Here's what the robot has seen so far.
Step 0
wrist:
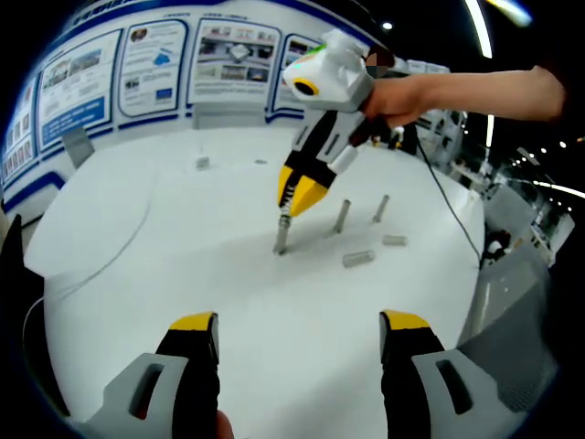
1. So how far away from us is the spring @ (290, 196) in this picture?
around 22 cm
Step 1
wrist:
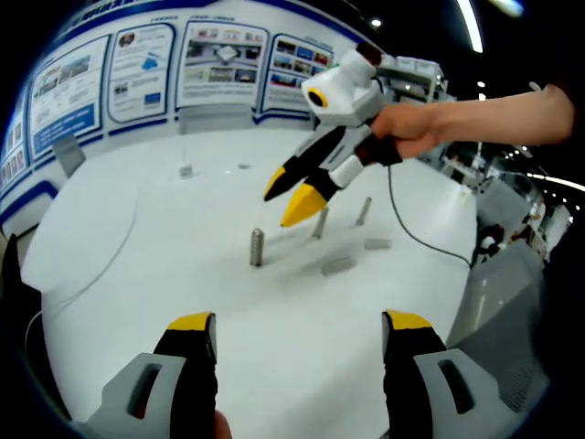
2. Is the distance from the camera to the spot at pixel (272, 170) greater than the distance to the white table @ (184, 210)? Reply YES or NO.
YES
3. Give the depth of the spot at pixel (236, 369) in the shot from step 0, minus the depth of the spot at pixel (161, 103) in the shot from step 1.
-117 cm
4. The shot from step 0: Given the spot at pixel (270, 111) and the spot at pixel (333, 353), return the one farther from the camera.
the spot at pixel (270, 111)
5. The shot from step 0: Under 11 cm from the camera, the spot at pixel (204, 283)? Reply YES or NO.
NO
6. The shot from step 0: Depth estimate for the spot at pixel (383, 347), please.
around 8 cm
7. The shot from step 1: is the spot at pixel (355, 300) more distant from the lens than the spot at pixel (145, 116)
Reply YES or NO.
NO
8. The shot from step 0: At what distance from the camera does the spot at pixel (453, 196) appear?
around 77 cm
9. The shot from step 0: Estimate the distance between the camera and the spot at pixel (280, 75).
around 180 cm
